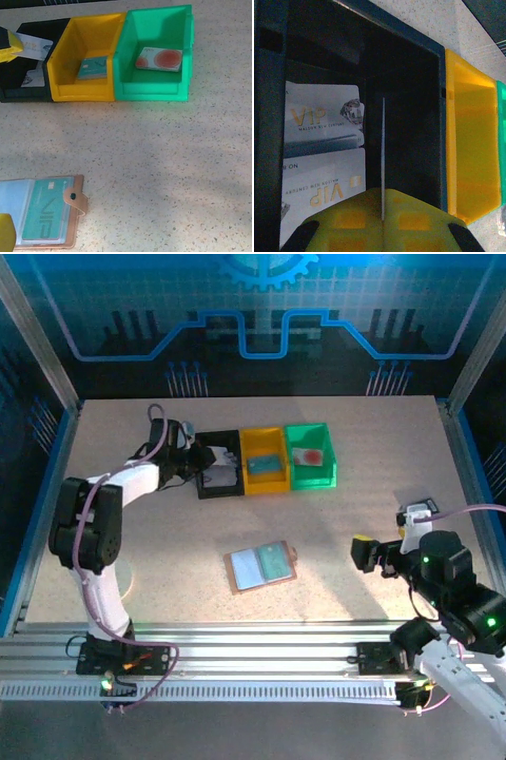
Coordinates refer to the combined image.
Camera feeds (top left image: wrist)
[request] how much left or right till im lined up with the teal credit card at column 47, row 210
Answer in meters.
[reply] left 0.126 meters
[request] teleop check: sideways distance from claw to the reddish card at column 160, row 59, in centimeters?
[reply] right 4.6 centimeters
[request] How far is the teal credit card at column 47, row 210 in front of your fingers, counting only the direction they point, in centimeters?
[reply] 20.0 centimeters
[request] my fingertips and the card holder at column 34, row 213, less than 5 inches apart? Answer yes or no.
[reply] no
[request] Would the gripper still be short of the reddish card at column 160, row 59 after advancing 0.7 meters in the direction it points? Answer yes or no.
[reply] no
